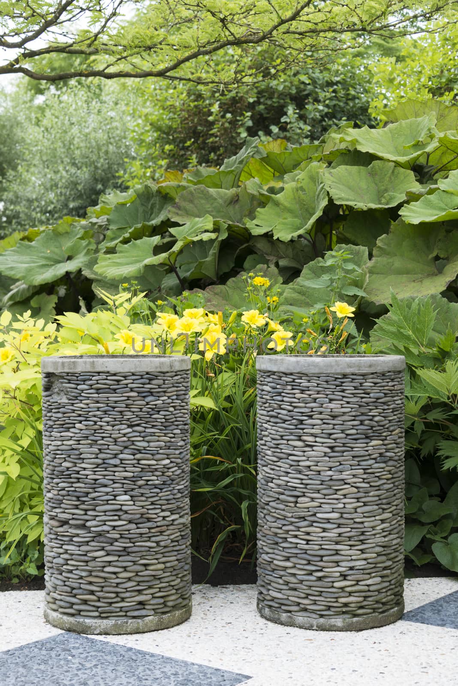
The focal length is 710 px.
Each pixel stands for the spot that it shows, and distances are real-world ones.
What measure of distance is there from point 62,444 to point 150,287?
2443 mm

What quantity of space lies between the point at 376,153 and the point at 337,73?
6094 millimetres

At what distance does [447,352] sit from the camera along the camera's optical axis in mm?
2531

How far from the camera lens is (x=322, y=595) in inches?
80.0

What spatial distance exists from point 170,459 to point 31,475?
2.45ft

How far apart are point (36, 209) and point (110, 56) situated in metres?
10.6

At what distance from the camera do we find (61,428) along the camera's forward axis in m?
2.04

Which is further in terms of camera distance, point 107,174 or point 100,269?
point 107,174

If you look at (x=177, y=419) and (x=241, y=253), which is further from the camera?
(x=241, y=253)

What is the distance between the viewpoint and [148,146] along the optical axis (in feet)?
33.3

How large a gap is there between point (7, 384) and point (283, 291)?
4.85 feet

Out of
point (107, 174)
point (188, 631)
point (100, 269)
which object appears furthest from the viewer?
point (107, 174)

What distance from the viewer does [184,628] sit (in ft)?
6.72

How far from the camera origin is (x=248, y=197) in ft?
13.7

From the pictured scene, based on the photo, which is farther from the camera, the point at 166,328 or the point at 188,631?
the point at 166,328

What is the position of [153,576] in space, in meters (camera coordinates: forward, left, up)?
(2.04, 0.22, -0.68)

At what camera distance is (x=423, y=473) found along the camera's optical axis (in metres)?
2.86

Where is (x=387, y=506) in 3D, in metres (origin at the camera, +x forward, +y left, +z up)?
(2.07, -0.47, -0.48)

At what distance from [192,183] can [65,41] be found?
5.60 feet

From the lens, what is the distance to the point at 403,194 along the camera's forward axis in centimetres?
351

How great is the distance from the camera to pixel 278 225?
3713 mm

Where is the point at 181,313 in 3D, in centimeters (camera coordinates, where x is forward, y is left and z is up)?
(311, 21, 13)

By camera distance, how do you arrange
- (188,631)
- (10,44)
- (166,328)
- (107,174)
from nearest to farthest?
(188,631), (166,328), (10,44), (107,174)
